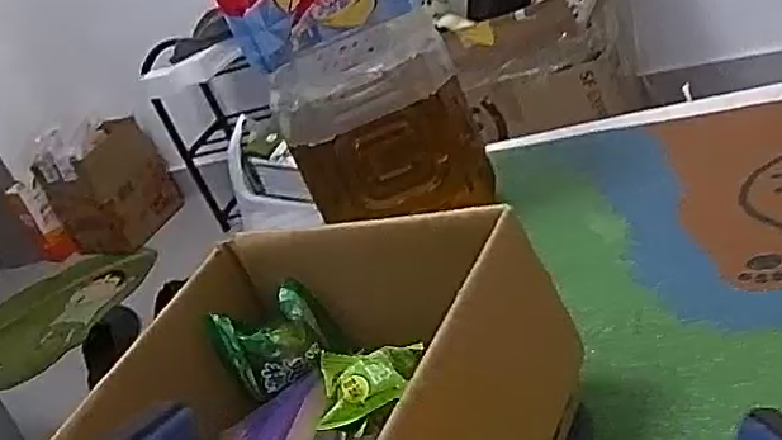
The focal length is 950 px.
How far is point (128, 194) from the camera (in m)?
2.541
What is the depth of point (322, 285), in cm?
41.1
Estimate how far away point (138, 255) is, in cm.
248.5
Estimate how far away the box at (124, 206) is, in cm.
263.2
